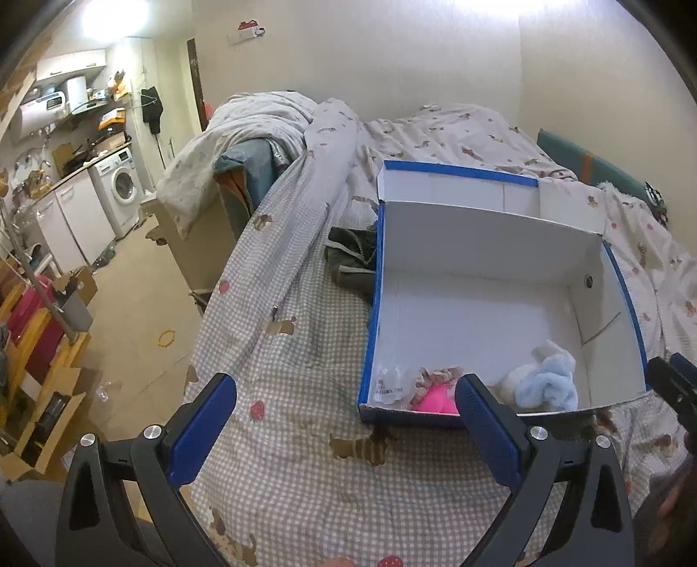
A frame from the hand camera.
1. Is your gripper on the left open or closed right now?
It is open.
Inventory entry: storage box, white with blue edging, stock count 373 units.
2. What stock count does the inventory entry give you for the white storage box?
The entry gives a stock count of 373 units.
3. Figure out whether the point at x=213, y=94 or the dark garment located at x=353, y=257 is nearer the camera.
the dark garment located at x=353, y=257
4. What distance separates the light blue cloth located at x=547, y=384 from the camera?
206 mm
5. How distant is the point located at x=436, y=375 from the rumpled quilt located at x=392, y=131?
1206 mm
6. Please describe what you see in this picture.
You are looking at a room where an open white box with blue edges, holding a few soft items, sits on a checked, animal-patterned cover, with a washing machine and cluttered counter off to the left.
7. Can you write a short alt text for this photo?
A robot's grippers reach toward an open white box on a bed with a patterned cover.
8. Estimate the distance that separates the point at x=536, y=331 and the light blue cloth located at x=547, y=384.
130 mm
